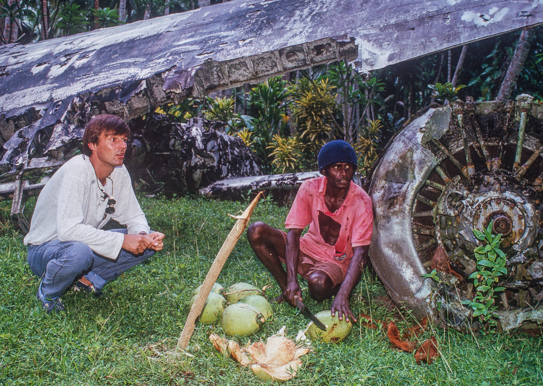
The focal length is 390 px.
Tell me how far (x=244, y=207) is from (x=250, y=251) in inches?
84.1

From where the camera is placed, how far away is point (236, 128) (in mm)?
14016

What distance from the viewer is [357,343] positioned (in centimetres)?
276

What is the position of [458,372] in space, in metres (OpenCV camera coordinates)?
(1.14, 1.10, 2.39)

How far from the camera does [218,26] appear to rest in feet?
14.7

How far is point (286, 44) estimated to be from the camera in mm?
3818

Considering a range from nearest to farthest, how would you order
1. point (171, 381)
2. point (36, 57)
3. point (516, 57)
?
point (171, 381) < point (36, 57) < point (516, 57)

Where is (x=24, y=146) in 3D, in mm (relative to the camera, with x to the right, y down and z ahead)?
(-2677, -503, 4246)

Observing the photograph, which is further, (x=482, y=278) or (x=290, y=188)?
(x=290, y=188)

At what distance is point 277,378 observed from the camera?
2.31 meters

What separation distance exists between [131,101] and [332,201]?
90.9 inches

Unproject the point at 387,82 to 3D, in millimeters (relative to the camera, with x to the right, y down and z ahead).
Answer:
(4008, -3843, 13602)

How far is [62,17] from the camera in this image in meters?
14.6

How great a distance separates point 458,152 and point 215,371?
7.58 ft

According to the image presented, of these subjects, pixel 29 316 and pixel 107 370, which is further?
pixel 29 316

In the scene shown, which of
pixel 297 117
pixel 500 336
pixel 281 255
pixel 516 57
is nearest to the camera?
pixel 500 336

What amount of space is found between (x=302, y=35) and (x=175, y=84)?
137 centimetres

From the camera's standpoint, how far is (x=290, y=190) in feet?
23.5

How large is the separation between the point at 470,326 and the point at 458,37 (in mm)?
2225

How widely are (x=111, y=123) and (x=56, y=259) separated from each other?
1083 mm

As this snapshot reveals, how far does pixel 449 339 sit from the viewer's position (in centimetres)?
259

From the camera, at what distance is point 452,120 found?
2.80m

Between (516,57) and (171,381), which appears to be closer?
(171,381)
